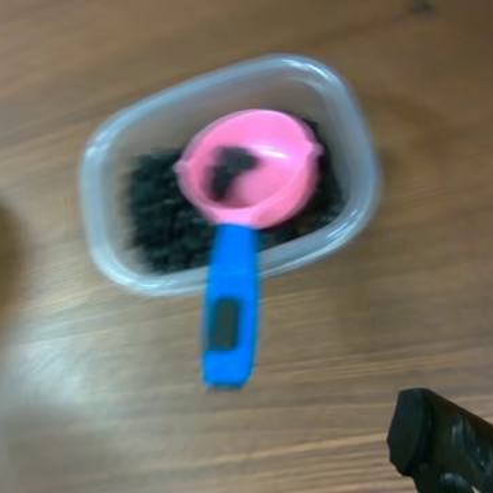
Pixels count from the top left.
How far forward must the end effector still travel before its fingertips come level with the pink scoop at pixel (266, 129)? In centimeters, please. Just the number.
20.4
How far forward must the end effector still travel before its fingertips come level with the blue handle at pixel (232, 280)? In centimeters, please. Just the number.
11.7
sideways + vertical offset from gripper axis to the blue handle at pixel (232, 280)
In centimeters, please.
right 2.0 and down 3.3
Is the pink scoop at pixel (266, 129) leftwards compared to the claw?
nope
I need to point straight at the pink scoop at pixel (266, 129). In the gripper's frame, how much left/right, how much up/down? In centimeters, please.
right 4.5 and up 2.3
